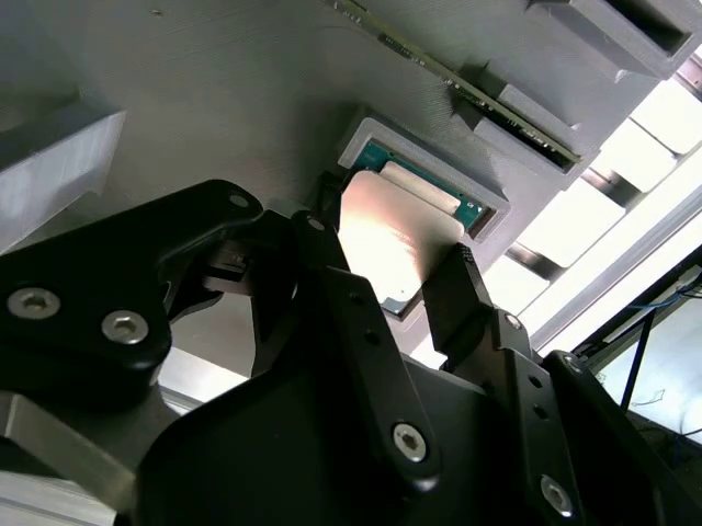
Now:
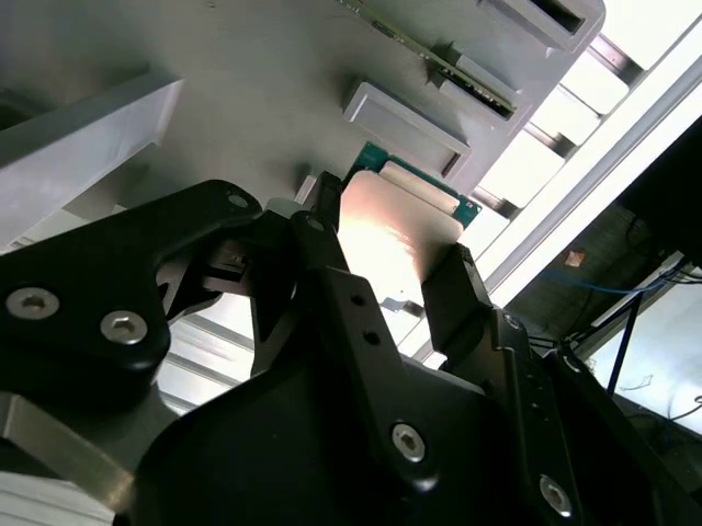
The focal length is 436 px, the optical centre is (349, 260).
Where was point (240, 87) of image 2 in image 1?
[202, 120]
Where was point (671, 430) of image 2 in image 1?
[682, 444]
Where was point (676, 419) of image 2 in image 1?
[688, 434]
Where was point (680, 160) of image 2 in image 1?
hidden
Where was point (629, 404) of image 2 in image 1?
[639, 419]
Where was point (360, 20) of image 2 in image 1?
[362, 32]
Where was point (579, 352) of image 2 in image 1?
[589, 365]
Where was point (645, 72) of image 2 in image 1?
out of view
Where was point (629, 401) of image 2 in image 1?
[639, 416]
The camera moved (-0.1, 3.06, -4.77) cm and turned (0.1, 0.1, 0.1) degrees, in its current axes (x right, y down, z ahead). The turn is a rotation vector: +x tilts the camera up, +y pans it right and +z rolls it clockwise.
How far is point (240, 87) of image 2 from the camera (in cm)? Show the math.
Same point in image 1: (202, 120)
Lens distortion: small
With the camera's turn undone = (202, 120) rotated by (-0.1, -0.1, -0.1) degrees = (201, 121)
Disparity in x = 201 - 240 = -39 px
Pixels from centre = 201 - 349 = -148 px
Depth = (focal length * move right - pixels from centre * move ahead) / disparity = (436 * (-0.1) - (-148) * (-4.77)) / (-39) = (-43.6 - 705.96) / (-39) = -749.56 / (-39) = 19.2 cm
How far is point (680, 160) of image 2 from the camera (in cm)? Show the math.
Same point in image 1: hidden, so can't triangulate
Depth ≈ 100.3 cm
